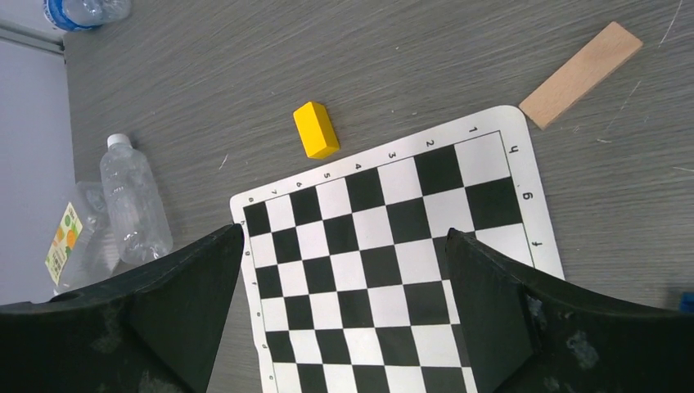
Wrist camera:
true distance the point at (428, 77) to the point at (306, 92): 13 centimeters.
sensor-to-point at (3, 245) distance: 63 centimeters.
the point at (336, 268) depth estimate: 36 centimeters.
